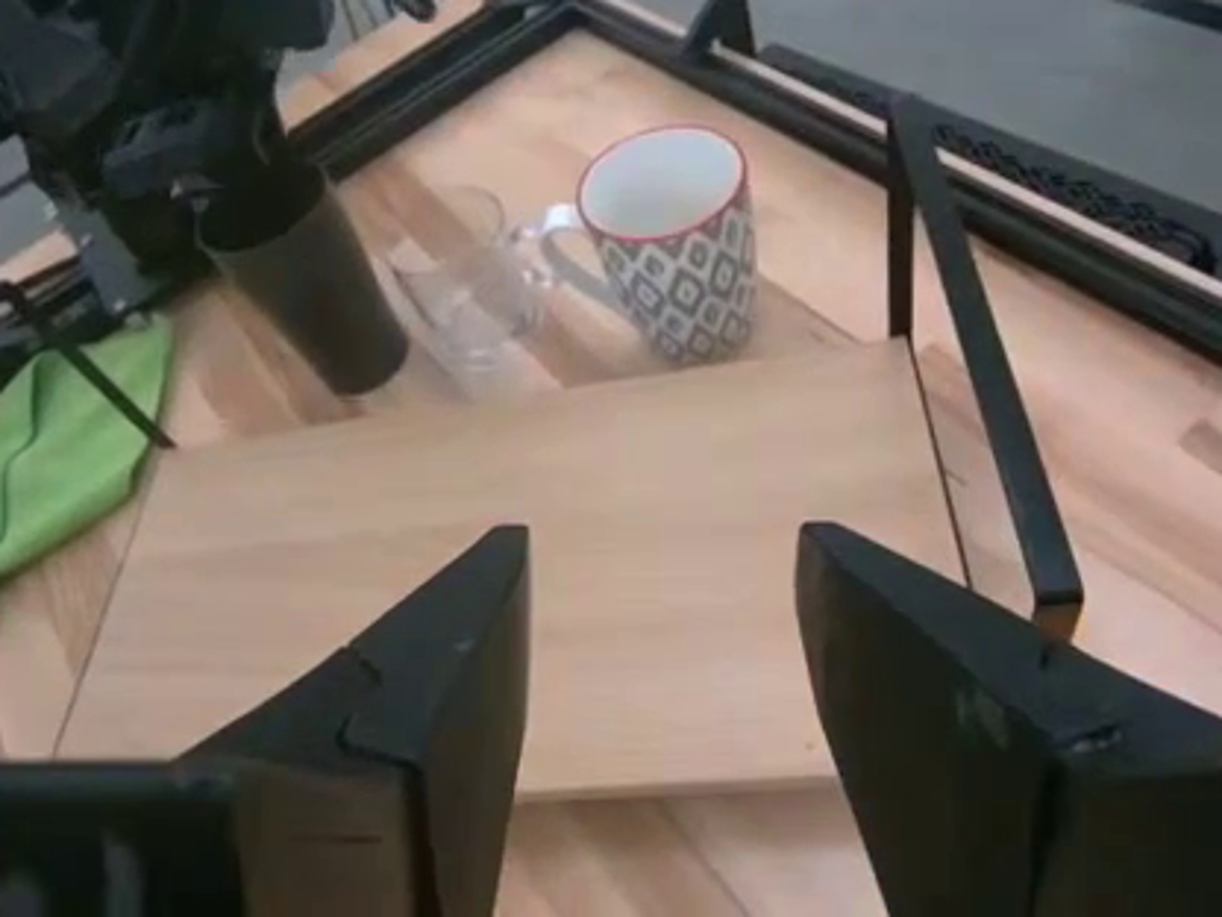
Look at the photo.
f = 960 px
If x increases rightward in the image, is the image x of the white mug minus the image x of the black cup positive or negative?
positive
If the arm picks up the black cup and sets it down on the handle, is its sideways motion in the image rightward?
yes
